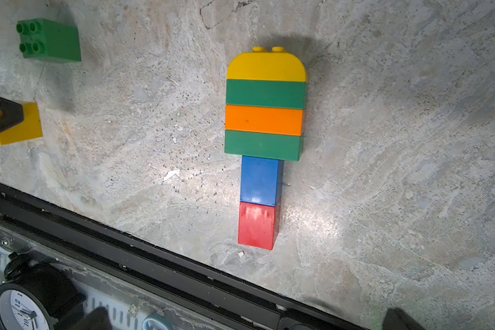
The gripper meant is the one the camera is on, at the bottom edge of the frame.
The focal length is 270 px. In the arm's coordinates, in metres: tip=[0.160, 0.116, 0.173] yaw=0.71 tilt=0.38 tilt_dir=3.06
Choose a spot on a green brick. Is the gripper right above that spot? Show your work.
Green brick: pixel (48, 38)
Going straight down, the gripper lands at: (295, 191)
Gap right in the picture ≈ -0.232 m
Gap up in the picture ≈ 0.132 m
Picture right, in the arm's axes = (cos(yaw), sin(yaw)) = (cos(0.71), sin(0.71)) = (0.758, 0.652)
Picture up, in the arm's axes = (-sin(yaw), cos(yaw)) = (-0.652, 0.758)
Move = gap right × picture right + gap up × picture up = -0.232 × (0.758, 0.652) + 0.132 × (-0.652, 0.758) = (-0.262, -0.051) m
New position = tip + move = (0.160, 0.116) + (-0.262, -0.051) = (-0.102, 0.065) m
Length of the move = √((-0.262)² + (-0.051)²) = 0.267 m
Lined up (within 0.02 m)? 0.267 ≥ 0.02, so no
